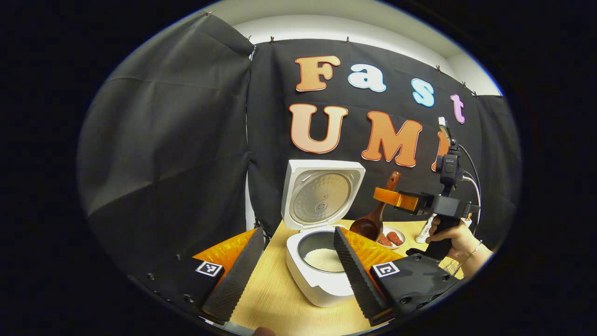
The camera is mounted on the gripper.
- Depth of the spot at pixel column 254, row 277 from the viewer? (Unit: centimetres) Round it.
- Looks like 34 cm.
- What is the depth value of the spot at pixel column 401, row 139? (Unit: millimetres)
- Estimated at 675 mm.
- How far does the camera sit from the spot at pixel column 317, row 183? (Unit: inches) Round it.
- About 14 in.
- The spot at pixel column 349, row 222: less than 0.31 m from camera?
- No
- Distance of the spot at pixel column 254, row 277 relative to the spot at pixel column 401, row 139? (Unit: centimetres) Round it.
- ~98 cm
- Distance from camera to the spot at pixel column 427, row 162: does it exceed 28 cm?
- Yes
